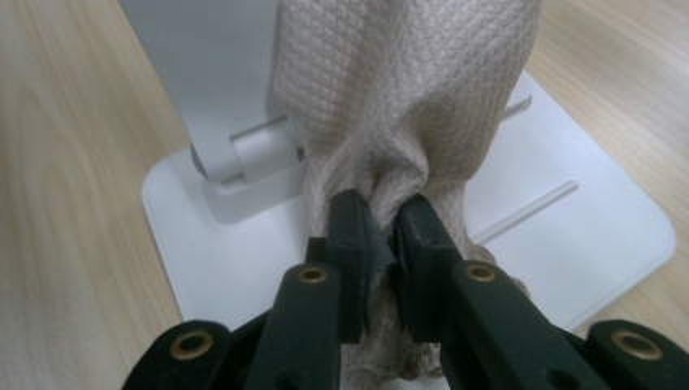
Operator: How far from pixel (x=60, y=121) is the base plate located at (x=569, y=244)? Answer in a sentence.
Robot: From the base plate located at (x=569, y=244) to pixel (x=60, y=121) it is 21.5 centimetres.
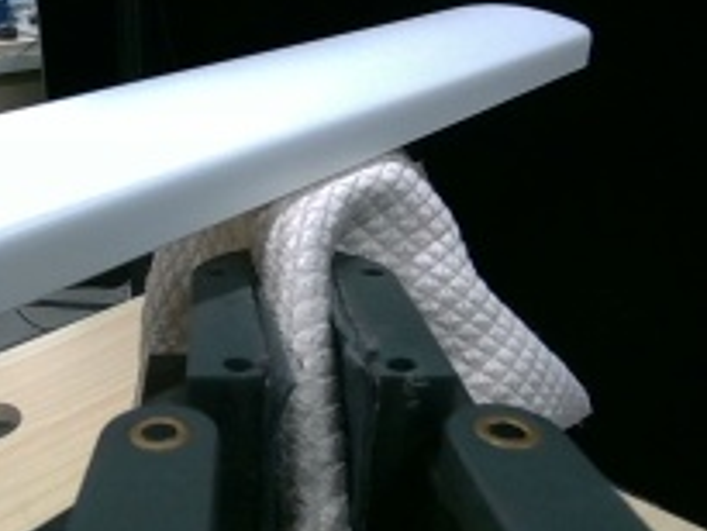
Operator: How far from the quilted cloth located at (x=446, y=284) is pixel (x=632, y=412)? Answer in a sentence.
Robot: From pixel (x=632, y=412) to the quilted cloth located at (x=446, y=284) it is 120.5 centimetres.
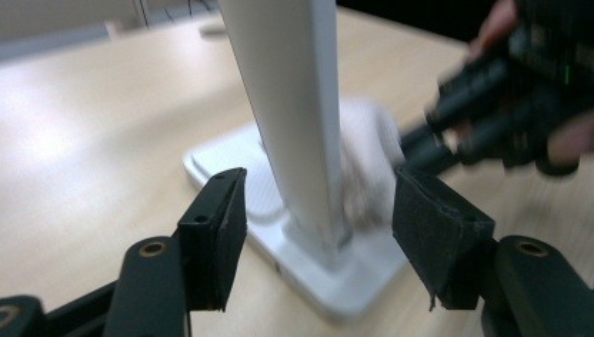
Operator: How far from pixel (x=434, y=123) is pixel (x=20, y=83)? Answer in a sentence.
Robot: From pixel (x=20, y=83) to pixel (x=434, y=123) it is 44.4 centimetres.
